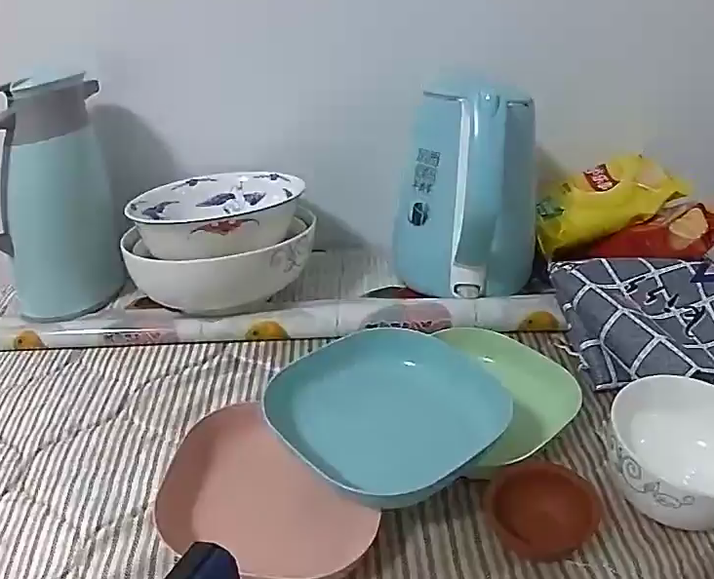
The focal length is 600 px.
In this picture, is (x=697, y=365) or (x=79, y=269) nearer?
(x=697, y=365)

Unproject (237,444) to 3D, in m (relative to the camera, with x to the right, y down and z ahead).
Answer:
(-0.087, 0.106, 0.410)

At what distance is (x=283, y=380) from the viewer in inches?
15.66

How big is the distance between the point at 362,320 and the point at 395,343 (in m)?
0.100

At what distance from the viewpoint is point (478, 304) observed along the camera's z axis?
53.2 cm

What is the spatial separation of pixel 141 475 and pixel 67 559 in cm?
8.5

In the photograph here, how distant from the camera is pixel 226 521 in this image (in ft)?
1.171

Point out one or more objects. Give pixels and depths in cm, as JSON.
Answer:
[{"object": "green plate", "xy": [532, 402], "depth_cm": 44.6}, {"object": "pink plate", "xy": [263, 505], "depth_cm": 36.6}, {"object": "blue plate", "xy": [390, 416], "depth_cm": 39.1}, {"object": "rolled mat", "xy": [268, 319], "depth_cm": 53.0}, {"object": "white bowl", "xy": [693, 451], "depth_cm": 36.9}, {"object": "pale blue jug", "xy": [49, 197], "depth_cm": 52.7}]

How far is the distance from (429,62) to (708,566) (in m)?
0.553

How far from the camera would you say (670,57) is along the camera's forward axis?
61.6cm

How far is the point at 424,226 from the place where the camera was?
56.2 cm

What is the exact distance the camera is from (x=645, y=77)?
0.630 meters

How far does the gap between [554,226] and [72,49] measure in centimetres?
57.3

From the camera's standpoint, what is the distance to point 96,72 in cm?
60.2

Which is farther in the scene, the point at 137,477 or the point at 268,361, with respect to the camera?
the point at 268,361

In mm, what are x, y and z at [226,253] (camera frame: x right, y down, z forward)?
(-115, -33, 520)

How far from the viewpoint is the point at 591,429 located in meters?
0.425

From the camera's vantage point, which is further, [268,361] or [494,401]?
[268,361]
